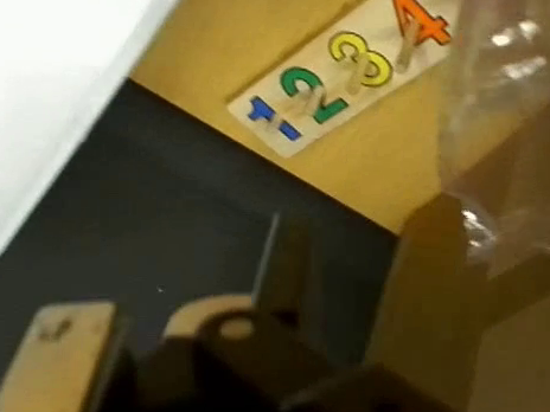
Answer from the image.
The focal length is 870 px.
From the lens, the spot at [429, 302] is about 467 mm away.
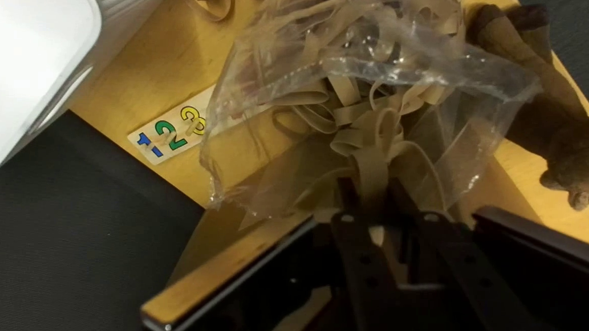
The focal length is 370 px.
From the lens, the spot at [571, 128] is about 231 mm away.
